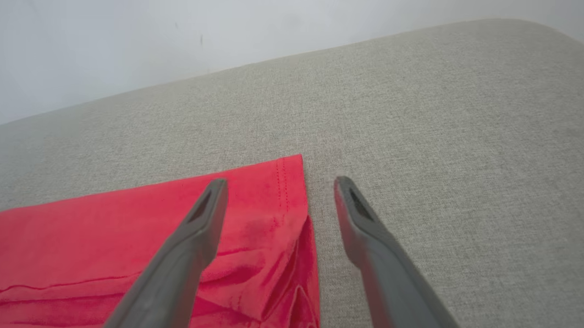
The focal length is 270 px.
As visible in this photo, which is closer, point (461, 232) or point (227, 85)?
point (461, 232)

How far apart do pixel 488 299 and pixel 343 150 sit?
0.403ft

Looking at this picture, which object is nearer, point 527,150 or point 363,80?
point 527,150

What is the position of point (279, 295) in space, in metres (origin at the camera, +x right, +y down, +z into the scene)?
(-0.006, 0.067, 0.133)

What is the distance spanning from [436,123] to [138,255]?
229mm

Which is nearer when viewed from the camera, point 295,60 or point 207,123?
point 207,123

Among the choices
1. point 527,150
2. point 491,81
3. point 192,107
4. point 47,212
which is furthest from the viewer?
point 192,107

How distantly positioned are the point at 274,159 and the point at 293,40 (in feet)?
1.178

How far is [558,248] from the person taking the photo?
0.129 meters

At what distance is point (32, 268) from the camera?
17.0 cm

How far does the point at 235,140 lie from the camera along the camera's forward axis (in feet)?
0.770

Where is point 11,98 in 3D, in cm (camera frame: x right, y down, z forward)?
(-61.8, -14.7, 57.0)

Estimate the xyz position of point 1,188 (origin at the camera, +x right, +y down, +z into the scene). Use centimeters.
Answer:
(-29.8, 2.5, 26.0)

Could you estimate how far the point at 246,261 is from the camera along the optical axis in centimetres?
14.5

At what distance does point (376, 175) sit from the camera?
18.1 centimetres

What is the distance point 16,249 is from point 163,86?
0.259 m

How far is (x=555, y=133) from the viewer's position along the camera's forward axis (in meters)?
0.179

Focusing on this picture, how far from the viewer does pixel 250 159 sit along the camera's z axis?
0.214m

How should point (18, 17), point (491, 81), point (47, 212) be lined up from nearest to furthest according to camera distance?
point (47, 212)
point (491, 81)
point (18, 17)

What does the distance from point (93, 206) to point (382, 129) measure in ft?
0.770

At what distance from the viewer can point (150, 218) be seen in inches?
7.30

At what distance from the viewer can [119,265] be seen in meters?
0.162

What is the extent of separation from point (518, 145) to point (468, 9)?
39.7 cm
